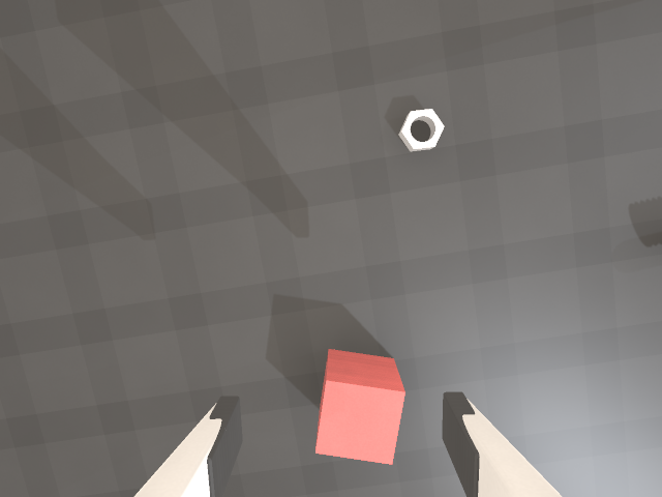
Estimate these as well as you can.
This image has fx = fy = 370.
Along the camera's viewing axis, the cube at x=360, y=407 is 15 cm out.
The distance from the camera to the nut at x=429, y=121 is 16 cm.
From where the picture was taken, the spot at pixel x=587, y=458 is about 19 cm away.
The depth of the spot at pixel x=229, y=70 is 17 cm.
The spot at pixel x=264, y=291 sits 18 cm from the camera.
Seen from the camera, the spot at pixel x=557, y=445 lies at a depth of 19 cm.
